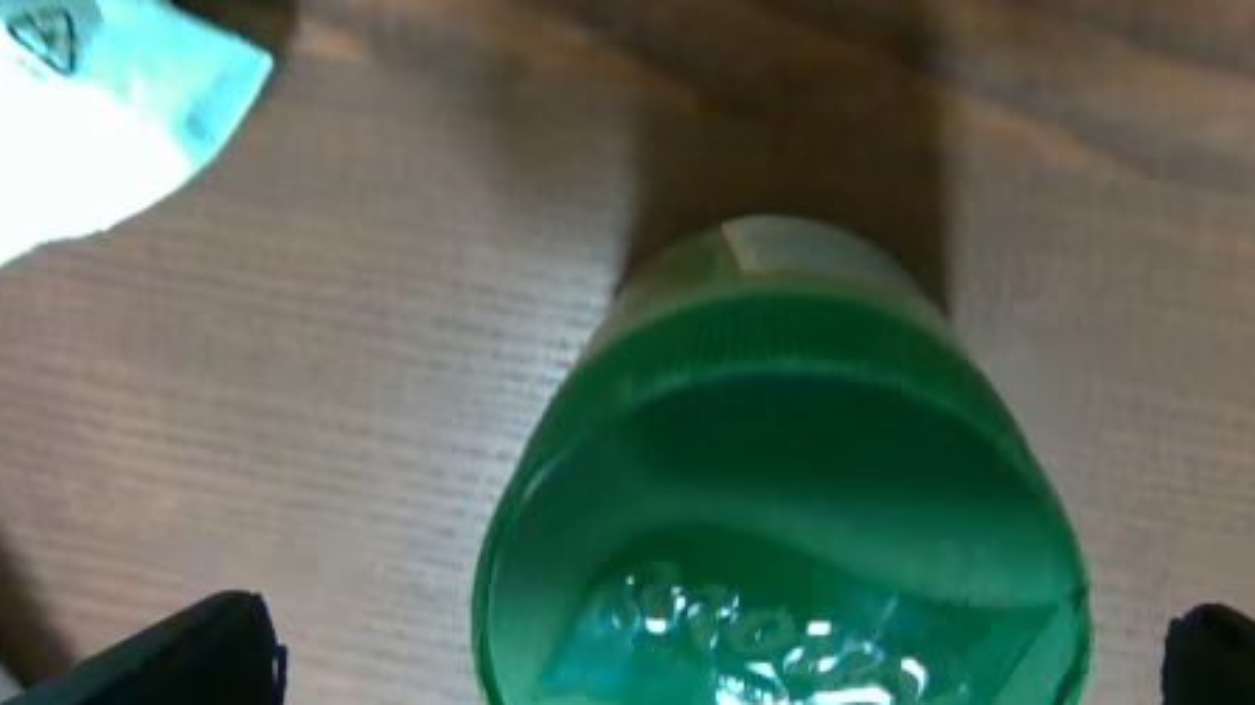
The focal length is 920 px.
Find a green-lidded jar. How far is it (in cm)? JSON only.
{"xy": [781, 605], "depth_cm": 9.5}
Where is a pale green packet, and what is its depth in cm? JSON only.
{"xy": [37, 99], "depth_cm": 13.3}
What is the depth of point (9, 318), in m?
0.179
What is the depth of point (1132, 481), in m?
0.181
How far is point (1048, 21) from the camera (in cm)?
15.8
